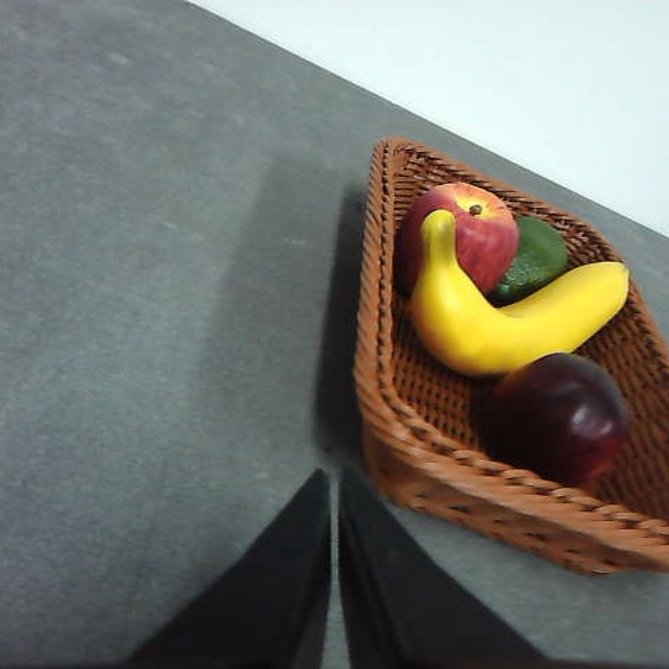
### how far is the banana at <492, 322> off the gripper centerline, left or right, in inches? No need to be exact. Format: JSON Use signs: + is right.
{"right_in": 3}

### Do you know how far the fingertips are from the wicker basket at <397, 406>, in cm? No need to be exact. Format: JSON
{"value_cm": 11}

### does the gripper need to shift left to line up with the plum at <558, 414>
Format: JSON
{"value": false}

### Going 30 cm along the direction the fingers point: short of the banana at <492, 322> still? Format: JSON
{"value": false}

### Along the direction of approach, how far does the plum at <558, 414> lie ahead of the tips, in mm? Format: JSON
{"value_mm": 148}

